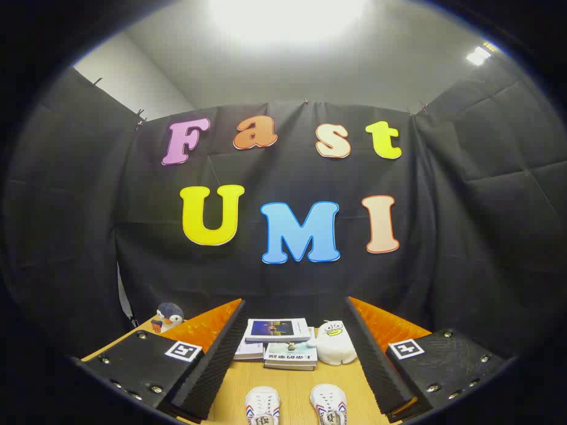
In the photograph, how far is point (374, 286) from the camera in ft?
2.805

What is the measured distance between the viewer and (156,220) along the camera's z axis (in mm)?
971

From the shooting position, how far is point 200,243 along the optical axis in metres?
0.935

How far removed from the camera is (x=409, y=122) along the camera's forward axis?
3.340 feet

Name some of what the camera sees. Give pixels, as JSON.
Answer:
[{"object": "wooden table", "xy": [295, 377]}]

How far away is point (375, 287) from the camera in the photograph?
2.798 ft

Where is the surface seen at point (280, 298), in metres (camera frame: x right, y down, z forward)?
(-0.018, 0.471, 0.874)

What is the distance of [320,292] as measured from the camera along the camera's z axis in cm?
87.3

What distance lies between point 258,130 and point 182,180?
0.530 metres

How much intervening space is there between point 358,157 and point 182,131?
1.096 metres

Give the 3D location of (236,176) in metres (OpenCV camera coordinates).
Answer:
(-0.241, -0.211, 0.997)

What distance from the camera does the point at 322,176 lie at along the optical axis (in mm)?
979

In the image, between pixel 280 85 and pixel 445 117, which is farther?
pixel 280 85

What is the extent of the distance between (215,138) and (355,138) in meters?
0.799

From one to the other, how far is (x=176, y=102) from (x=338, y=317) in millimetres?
2781

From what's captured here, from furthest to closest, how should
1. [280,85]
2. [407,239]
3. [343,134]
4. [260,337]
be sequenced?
[280,85]
[343,134]
[407,239]
[260,337]

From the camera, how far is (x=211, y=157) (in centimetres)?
102.9

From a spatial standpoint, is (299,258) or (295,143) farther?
(295,143)
